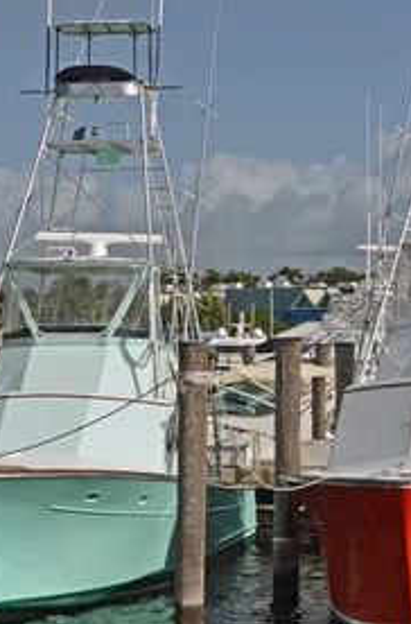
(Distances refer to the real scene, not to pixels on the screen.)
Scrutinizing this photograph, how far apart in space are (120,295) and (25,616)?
6.14 metres

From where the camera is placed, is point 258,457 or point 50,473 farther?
point 258,457

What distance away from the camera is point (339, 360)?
99.9ft

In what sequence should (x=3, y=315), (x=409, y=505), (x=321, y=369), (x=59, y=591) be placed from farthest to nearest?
1. (x=321, y=369)
2. (x=3, y=315)
3. (x=59, y=591)
4. (x=409, y=505)

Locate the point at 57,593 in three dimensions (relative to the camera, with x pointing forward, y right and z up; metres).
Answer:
(23.76, -2.06, -3.91)

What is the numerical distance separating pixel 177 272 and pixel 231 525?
4890 mm

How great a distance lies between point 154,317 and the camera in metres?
27.7

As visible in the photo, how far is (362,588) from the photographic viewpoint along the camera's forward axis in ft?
70.4

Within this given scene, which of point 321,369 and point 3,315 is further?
point 321,369

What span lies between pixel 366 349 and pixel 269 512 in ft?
33.6

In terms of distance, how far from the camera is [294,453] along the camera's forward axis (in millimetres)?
25424

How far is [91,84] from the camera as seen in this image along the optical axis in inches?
1129

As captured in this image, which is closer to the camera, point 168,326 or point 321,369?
point 168,326

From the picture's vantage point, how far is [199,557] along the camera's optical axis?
20462mm

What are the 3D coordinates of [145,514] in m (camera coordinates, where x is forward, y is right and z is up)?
(24.97, -0.88, -2.97)

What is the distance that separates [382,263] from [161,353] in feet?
13.0

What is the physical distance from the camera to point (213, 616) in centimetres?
2494

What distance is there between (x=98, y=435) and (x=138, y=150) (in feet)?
19.6

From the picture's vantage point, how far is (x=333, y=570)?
2235 cm

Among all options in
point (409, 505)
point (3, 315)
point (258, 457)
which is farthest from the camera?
point (258, 457)

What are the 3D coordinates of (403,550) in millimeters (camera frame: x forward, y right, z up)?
(20388, 2388, -2869)

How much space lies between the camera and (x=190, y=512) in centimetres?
2044

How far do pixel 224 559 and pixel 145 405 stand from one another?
18.2ft
